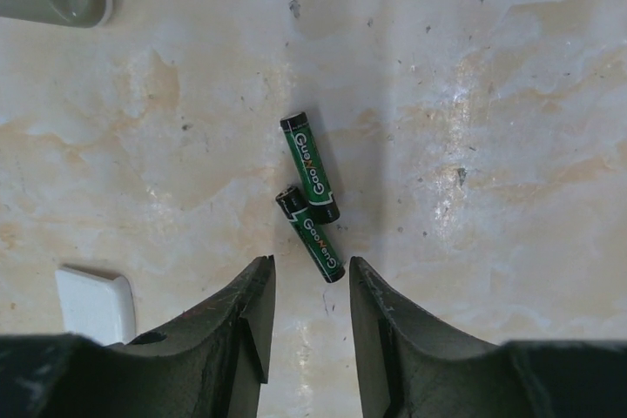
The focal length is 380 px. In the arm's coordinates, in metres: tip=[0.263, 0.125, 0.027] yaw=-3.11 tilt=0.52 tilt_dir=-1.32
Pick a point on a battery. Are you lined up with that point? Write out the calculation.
Battery: pixel (290, 199)
Going straight down, the gripper lands at: (311, 256)
Offset right in the image ≈ -0.008 m
Offset up in the image ≈ 0.024 m
Image right, in the arm's axes = (cos(yaw), sin(yaw)) = (cos(-3.11), sin(-3.11)) = (-1.000, -0.032)
Image up, in the arm's axes = (-sin(yaw), cos(yaw)) = (0.032, -1.000)
Move = offset right × image right + offset up × image up = -0.008 × (-1.000, -0.032) + 0.024 × (0.032, -1.000) = (0.009, -0.024) m
New position = tip + move = (0.263, 0.125) + (0.009, -0.024) = (0.272, 0.101) m
Length of the move = √(0.009² + (-0.024)²) = 0.026 m
Lined up (within 0.02 m)? 0.026 ≥ 0.02, so no
